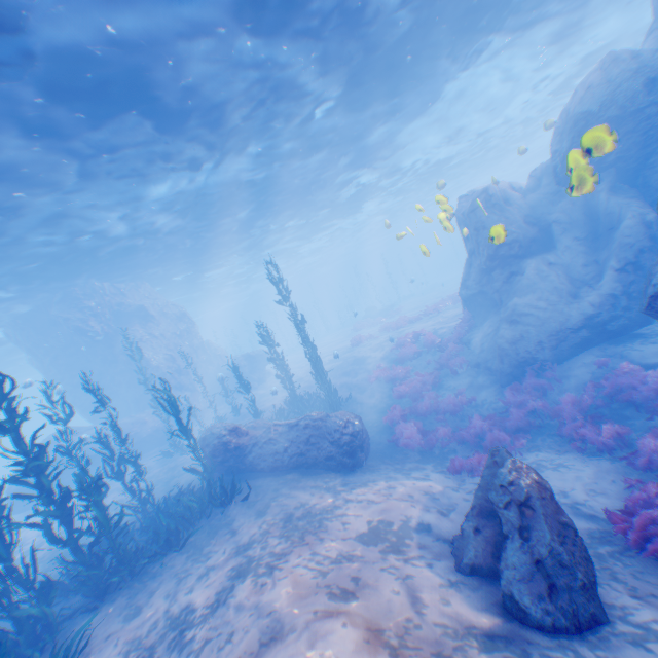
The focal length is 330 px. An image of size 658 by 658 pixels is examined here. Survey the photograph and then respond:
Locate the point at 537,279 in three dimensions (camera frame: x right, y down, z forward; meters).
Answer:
(8.48, -2.03, 13.41)

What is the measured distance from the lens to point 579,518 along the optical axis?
6.70 metres

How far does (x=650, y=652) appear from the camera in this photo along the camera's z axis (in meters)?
3.69

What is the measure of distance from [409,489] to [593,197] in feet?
44.4

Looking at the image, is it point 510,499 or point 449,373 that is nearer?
point 510,499

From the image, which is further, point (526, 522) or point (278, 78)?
point (278, 78)

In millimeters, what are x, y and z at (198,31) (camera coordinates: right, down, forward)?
(-3616, -8276, 9148)

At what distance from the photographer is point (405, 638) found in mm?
3904

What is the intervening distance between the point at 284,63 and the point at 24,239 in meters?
14.0

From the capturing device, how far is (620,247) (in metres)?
11.8

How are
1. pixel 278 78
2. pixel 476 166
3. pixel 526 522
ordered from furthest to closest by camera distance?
pixel 476 166
pixel 278 78
pixel 526 522

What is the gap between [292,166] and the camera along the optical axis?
19.6m

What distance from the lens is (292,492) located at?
31.6 ft

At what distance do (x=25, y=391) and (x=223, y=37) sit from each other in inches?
3303

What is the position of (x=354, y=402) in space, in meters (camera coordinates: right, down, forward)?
(1.41, 4.12, 18.44)

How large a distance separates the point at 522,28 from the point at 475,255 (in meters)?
11.0

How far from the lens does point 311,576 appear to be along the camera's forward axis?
215 inches

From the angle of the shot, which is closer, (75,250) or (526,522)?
(526,522)

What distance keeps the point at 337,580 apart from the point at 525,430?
881 centimetres

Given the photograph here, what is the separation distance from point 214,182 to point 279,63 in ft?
25.1

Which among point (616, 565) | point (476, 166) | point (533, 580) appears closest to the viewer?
point (533, 580)

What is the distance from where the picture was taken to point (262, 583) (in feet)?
18.6

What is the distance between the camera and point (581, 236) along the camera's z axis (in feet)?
45.0
